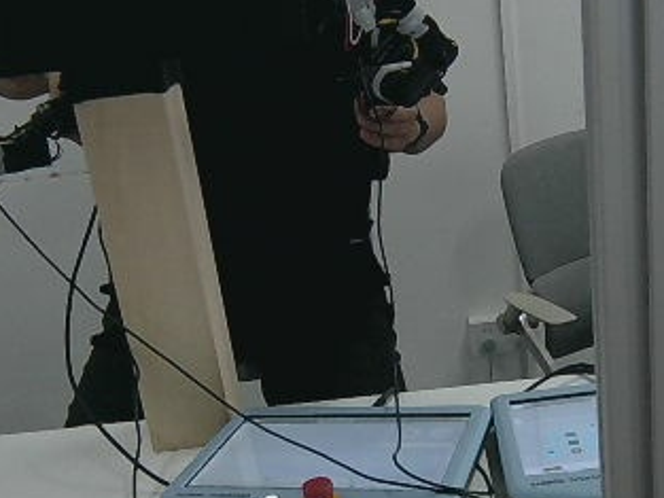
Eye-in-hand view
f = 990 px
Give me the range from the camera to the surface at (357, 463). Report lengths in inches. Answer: 38.2 inches
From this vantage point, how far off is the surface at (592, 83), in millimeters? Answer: 377 millimeters
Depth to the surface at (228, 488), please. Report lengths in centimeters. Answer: 95.4 centimeters
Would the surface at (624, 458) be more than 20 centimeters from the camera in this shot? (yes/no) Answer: yes
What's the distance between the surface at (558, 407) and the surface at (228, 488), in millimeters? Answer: 352 millimeters
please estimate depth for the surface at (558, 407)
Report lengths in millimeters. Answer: 1017 millimeters
